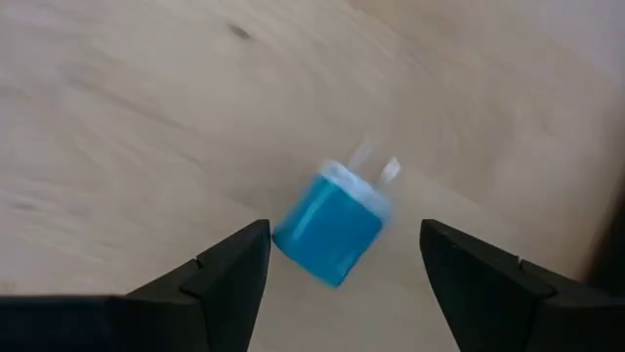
### How far sideways must you move the gripper to be aligned with the blue plug adapter at (330,228) in centimetres?
left 0.5 centimetres

